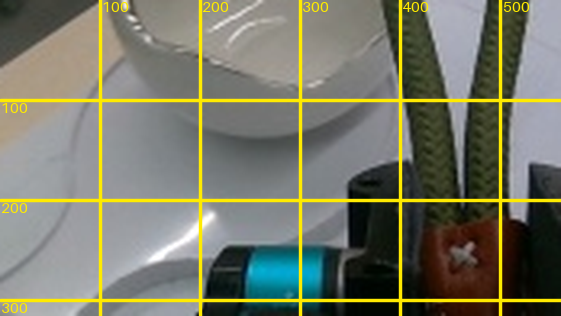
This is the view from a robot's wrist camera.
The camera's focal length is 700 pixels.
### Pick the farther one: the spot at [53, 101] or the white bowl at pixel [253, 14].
The spot at [53, 101].

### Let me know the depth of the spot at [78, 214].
Roughly 0.350 m.

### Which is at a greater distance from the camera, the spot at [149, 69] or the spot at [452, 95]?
The spot at [452, 95].

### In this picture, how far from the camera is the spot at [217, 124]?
Roughly 0.322 m.

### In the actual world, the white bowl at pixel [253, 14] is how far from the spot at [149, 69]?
Roughly 0.082 m.

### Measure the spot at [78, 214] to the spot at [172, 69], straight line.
Roughly 0.097 m.

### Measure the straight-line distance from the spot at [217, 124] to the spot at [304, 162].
Roughly 0.046 m.

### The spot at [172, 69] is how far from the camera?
Roughly 0.296 m.

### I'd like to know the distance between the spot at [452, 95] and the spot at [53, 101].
Roughly 0.239 m.

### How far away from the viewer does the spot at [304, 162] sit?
Roughly 0.338 m.

